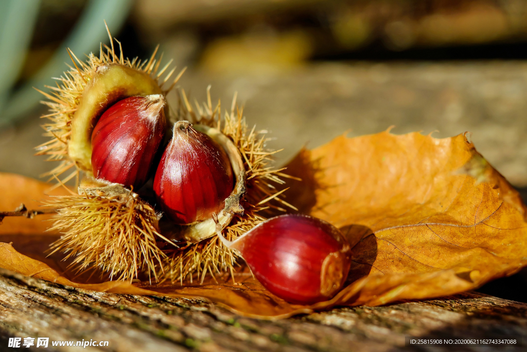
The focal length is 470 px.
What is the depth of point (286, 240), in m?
0.116
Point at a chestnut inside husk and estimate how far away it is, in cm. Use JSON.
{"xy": [140, 204], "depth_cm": 12.8}
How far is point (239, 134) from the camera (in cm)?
14.8
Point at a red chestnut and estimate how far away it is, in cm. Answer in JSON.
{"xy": [295, 257], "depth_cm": 11.3}
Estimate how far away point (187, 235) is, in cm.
13.6
